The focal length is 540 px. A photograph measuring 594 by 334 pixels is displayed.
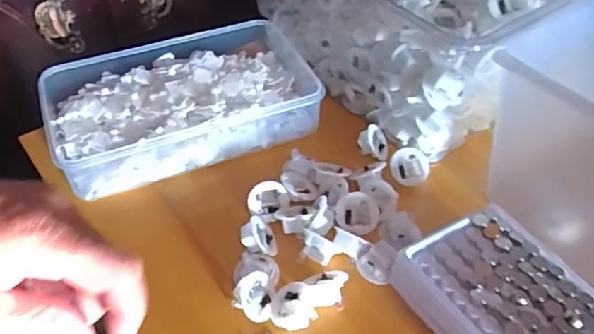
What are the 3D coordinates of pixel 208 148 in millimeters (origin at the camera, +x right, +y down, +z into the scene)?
(-78, -16, 468)

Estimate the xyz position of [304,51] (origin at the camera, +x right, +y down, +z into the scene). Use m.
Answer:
(0.007, -0.118, 0.546)

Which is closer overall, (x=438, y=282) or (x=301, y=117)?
(x=438, y=282)

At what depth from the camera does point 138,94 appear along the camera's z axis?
0.503 metres

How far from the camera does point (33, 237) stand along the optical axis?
23.8 cm

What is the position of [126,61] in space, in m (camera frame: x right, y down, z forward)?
(-0.167, -0.103, 0.522)

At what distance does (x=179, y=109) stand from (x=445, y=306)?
28.3 centimetres

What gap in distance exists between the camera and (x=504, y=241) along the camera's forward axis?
14.90 inches

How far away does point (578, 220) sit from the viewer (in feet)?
1.365

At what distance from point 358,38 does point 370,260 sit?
0.599 ft

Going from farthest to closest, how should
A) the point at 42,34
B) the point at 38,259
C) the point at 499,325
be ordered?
the point at 42,34, the point at 499,325, the point at 38,259

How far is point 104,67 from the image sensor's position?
0.521 metres

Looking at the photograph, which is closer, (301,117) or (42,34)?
(301,117)

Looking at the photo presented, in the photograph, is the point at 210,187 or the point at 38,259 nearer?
the point at 38,259

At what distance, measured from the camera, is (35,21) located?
583 millimetres

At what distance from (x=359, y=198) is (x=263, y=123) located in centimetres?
12.7

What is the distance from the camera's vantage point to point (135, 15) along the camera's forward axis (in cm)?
64.9

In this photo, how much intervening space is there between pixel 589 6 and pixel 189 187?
1.159ft

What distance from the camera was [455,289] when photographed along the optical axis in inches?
13.89

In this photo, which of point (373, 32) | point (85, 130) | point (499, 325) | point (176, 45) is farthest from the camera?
point (176, 45)

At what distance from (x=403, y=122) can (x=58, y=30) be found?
0.404m

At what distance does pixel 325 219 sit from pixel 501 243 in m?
0.127

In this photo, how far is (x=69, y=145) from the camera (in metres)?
0.477
